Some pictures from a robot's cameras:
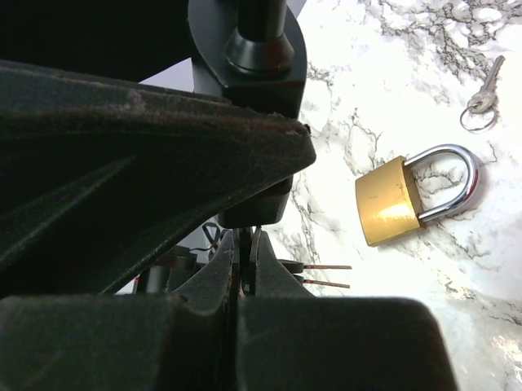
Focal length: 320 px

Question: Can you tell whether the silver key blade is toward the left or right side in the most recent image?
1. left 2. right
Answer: 2. right

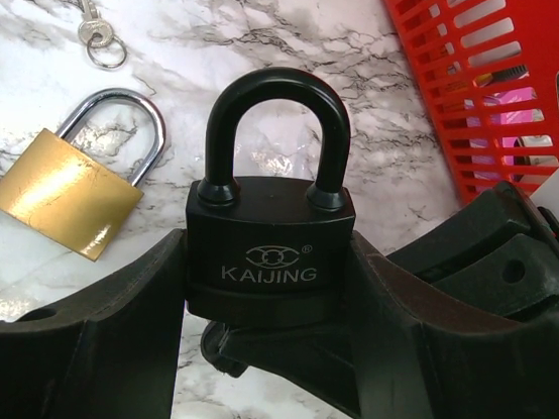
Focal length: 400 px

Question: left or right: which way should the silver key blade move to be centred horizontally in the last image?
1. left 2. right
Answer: 2. right

